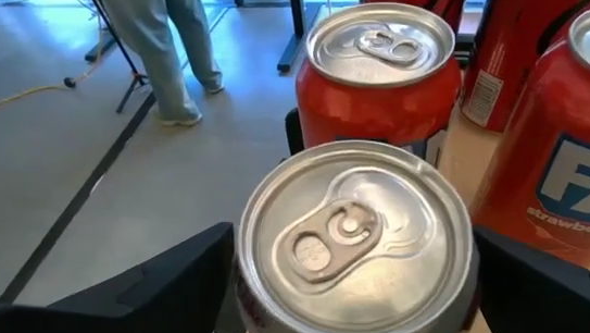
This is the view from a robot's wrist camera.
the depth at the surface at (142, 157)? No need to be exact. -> around 162 centimetres
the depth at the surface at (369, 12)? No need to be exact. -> around 13 centimetres
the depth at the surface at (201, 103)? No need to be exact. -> around 181 centimetres
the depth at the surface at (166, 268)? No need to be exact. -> around 8 centimetres
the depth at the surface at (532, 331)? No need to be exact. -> around 7 centimetres
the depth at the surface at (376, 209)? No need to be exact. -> around 8 centimetres
